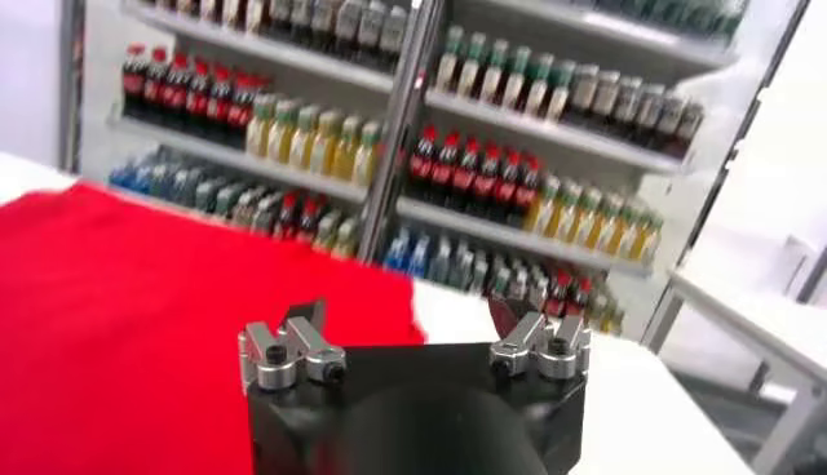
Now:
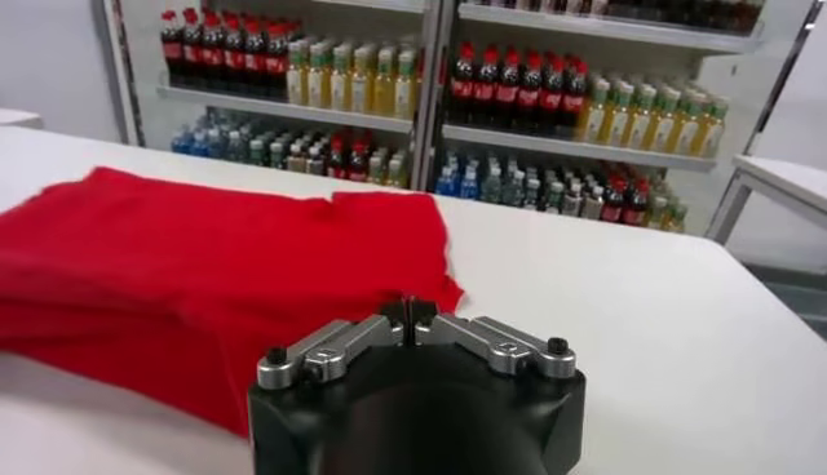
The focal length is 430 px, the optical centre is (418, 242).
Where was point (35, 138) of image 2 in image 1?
out of view
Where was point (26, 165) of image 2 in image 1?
out of view
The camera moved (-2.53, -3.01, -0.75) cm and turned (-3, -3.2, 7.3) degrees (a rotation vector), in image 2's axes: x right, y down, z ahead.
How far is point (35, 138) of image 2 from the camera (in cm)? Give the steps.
Match in image 1: out of view, so can't triangulate
Depth by eye ≈ 68.2 cm
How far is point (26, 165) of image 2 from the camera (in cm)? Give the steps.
Match in image 1: out of view, so can't triangulate
Depth by eye ≈ 59.3 cm
